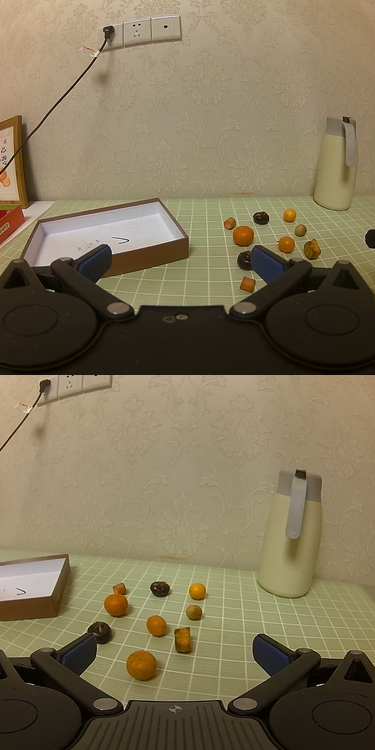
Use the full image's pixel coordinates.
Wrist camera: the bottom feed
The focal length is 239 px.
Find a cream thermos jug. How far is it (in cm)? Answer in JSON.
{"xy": [290, 536], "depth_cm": 38.7}
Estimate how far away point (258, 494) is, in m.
0.53
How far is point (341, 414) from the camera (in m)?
0.38
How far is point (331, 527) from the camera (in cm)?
52.4
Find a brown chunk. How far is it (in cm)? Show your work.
Pixel: (182, 639)
Endpoints: (181, 627), (184, 653)
Span in pixels = sqrt((184 - 181)^2 + (653 - 627)^2) = 26 px
Physical span ≈ 3.9 cm
Depth = focal length * physical span / span in pixels = 239 * 3.9 / 26 = 35.9 cm
